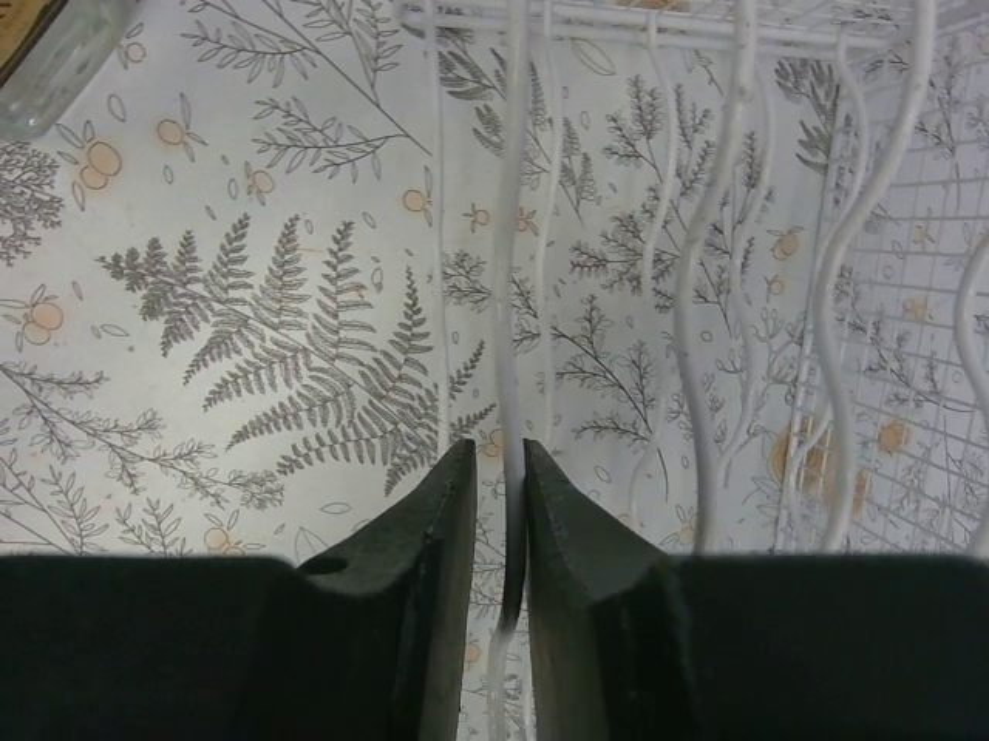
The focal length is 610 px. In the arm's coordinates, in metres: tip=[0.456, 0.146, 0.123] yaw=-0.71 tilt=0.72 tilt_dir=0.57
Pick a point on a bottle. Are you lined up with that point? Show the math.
Bottle: at (56, 42)
Going straight down, the gripper lands at: (431, 375)
Gap right in the picture ≈ -0.111 m
Gap up in the picture ≈ 0.111 m
Picture right, in the arm's axes = (cos(yaw), sin(yaw)) = (cos(-0.71), sin(-0.71)) = (0.758, -0.652)
Picture up, in the arm's axes = (-sin(yaw), cos(yaw)) = (0.652, 0.758)
Move = gap right × picture right + gap up × picture up = -0.111 × (0.758, -0.652) + 0.111 × (0.652, 0.758) = (-0.012, 0.157) m
Target = tip + move = (0.456, 0.146) + (-0.012, 0.157) = (0.444, 0.303) m
Distance to move = √((-0.012)² + 0.157²) = 0.157 m
Lined up (within 0.02 m)? 0.157 ≥ 0.02, so no
